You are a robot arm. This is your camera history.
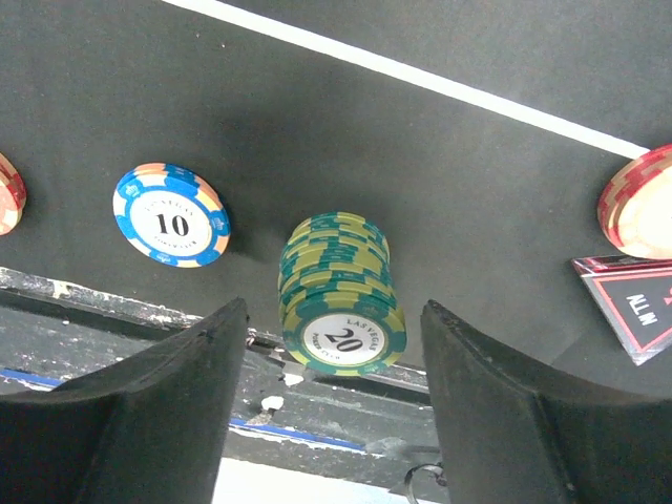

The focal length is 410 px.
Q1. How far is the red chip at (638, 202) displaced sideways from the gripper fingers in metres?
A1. 0.095 meters to the right

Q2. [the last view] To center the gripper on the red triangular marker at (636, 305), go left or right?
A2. right

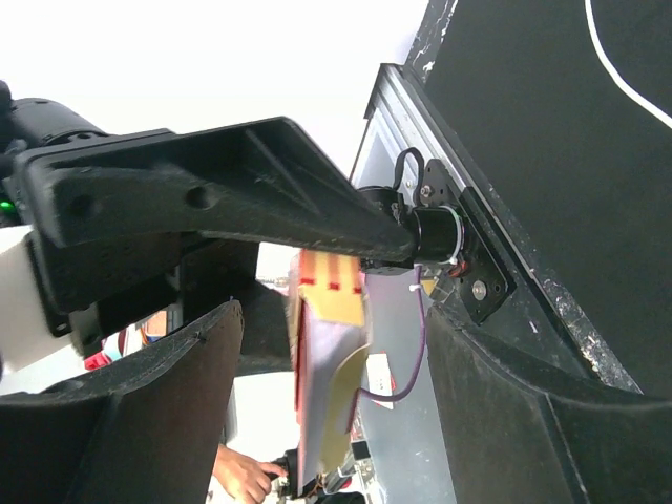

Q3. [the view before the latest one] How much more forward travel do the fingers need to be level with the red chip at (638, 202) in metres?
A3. roughly 0.013 meters

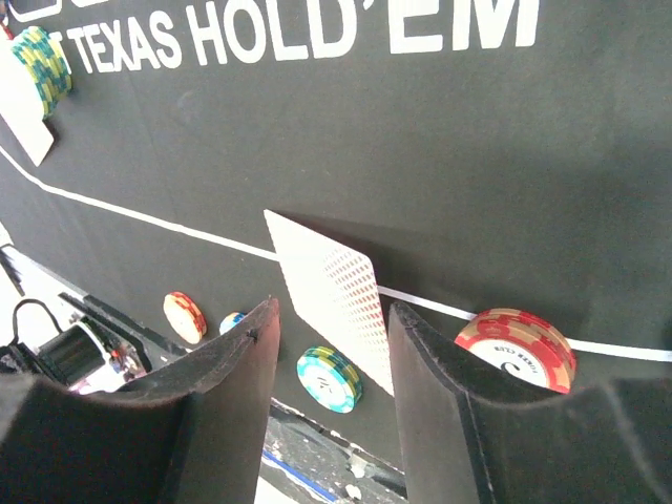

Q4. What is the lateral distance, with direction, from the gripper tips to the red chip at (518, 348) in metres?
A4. 0.062 meters to the right

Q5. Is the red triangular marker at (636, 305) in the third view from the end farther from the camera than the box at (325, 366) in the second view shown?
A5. yes

